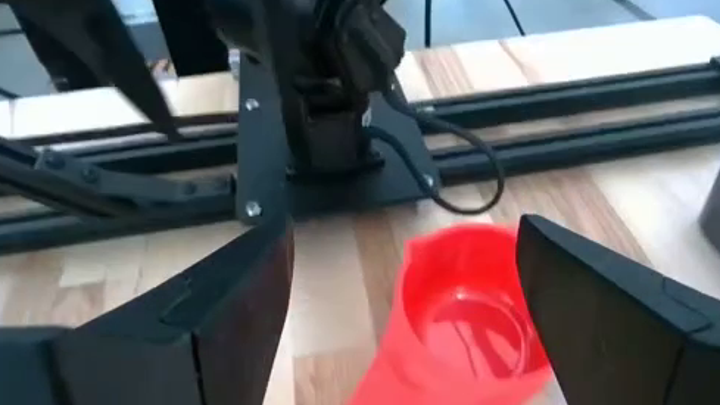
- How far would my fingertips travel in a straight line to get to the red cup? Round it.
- 16 cm
